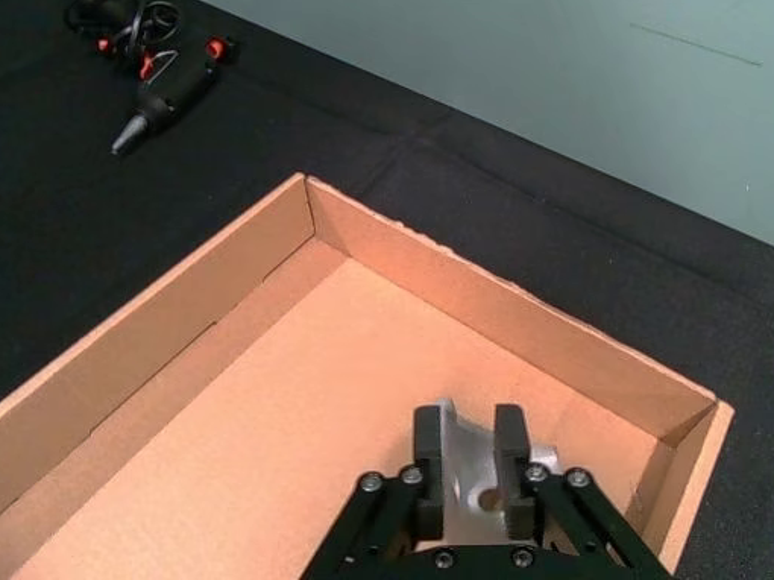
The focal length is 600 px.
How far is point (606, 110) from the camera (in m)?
0.637
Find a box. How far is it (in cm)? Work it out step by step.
Pixel: (196, 442)
Opposite edges: (34, 378), (682, 378)
Span in pixels = 682 − 34 = 648 px
Physical span ≈ 22.7 cm
Distance = focal length × physical span ÷ span in pixels = 600 × 22.7 ÷ 648 = 21.0 cm
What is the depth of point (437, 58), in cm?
74.0
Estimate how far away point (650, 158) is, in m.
0.641
